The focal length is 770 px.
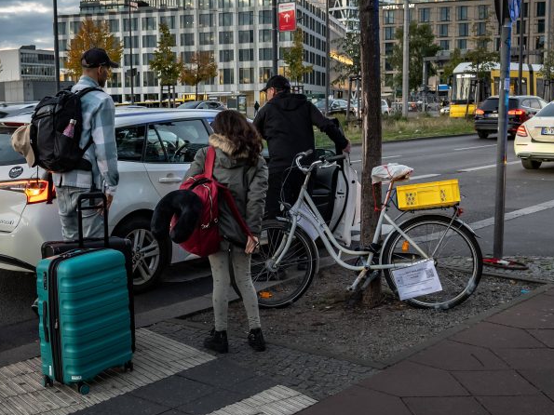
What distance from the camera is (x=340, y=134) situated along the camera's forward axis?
6928mm

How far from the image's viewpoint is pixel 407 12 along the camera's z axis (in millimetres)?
47221

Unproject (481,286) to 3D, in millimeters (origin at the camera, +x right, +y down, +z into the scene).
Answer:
(1736, 675, 6882)

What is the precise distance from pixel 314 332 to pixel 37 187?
238 centimetres

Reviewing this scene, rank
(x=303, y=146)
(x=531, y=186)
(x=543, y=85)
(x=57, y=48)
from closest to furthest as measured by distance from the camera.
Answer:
(x=303, y=146) → (x=531, y=186) → (x=57, y=48) → (x=543, y=85)

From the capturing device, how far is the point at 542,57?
72.5 meters

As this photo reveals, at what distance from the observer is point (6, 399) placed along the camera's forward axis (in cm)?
411

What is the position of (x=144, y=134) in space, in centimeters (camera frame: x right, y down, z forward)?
(-119, -66, 688)

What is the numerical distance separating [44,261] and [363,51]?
10.5 feet

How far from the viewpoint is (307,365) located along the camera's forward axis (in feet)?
15.8

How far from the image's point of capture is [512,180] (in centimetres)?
1599

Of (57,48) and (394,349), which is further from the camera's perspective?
(57,48)

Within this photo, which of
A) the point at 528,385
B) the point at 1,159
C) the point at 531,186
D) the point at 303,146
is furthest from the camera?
the point at 531,186

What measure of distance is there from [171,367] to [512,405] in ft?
6.31

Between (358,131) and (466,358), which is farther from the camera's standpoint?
(358,131)

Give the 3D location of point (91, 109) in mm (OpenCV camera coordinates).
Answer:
(-1228, -652, 5030)

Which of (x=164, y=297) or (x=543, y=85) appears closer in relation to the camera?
(x=164, y=297)

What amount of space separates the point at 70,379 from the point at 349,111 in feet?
156

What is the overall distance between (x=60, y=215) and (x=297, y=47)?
2305 inches

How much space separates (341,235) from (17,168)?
9.94ft

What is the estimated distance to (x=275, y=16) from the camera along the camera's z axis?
28911 mm

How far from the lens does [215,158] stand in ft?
16.3

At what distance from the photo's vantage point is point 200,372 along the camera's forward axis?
4.61m
